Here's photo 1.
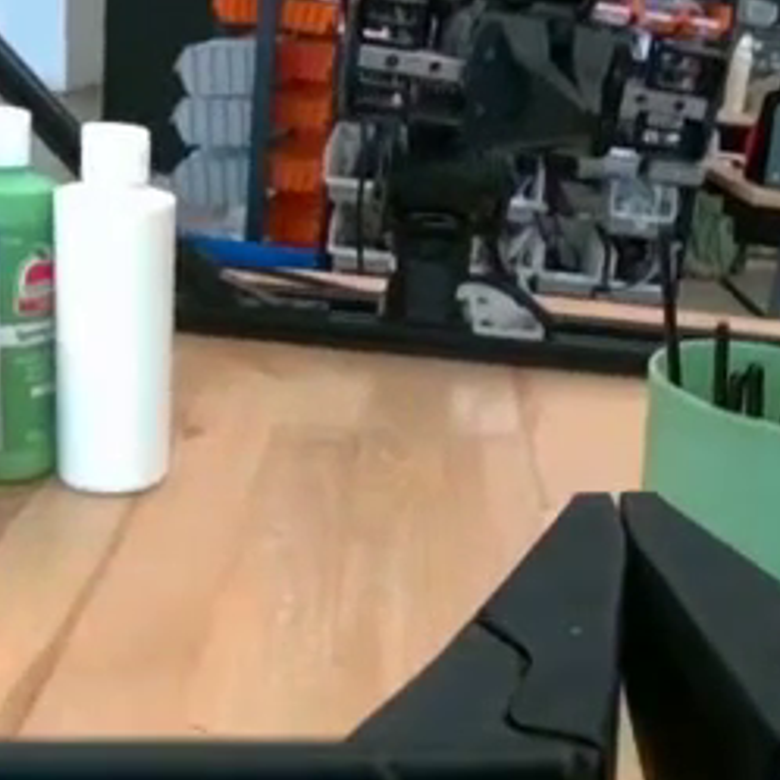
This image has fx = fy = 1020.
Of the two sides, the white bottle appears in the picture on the left.
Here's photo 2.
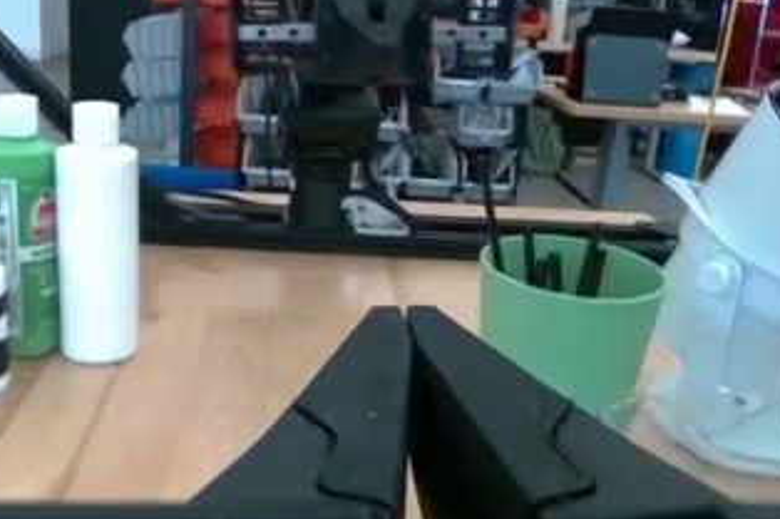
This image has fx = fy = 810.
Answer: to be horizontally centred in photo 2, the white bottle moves right.
